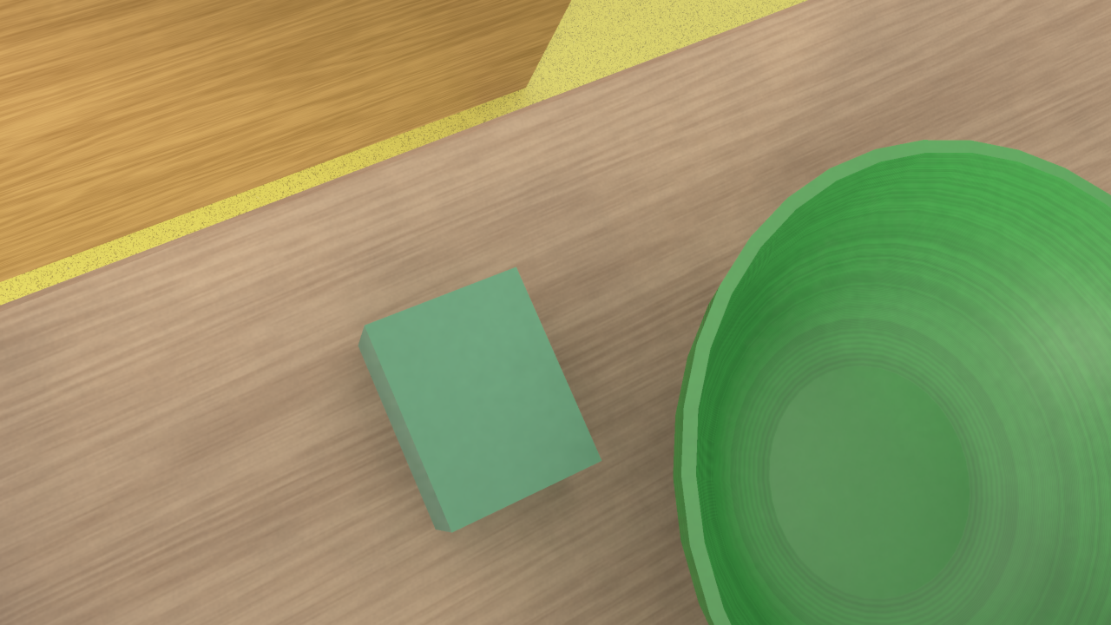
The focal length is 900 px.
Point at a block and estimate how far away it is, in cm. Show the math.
Pixel: (476, 399)
Endpoints: (432, 299), (520, 499)
Apparent size = √((520 - 432)² + (499 - 299)²) = 219 px
Actual size ≈ 4.6 cm
Distance = focal length · actual size / apparent size = 900 · 4.6 / 219 = 18.9 cm
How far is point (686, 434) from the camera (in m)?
0.171
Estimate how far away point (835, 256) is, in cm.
22.4
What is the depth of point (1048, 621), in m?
0.224
